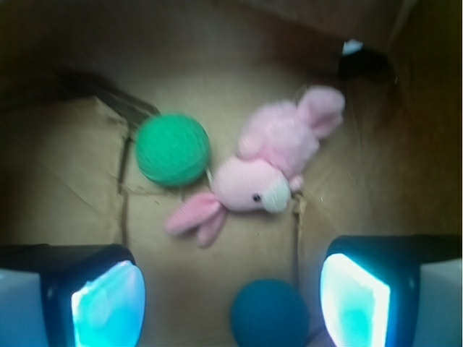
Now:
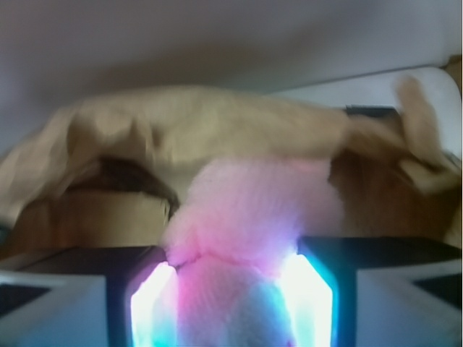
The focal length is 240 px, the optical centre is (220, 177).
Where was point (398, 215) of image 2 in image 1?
[401, 151]
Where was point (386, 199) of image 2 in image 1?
[387, 134]
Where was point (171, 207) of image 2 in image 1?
[132, 130]
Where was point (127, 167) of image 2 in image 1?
[85, 78]
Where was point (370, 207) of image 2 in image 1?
[370, 145]
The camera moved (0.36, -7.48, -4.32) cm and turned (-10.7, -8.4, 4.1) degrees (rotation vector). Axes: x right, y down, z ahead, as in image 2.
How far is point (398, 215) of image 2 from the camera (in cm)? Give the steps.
In image 1: (401, 151)
Lens distortion: too large to triangulate
Estimated depth ≈ 15.9 cm
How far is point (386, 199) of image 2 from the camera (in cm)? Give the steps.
In image 1: (387, 134)
Lens distortion: too large to triangulate
Estimated depth ≈ 16.1 cm
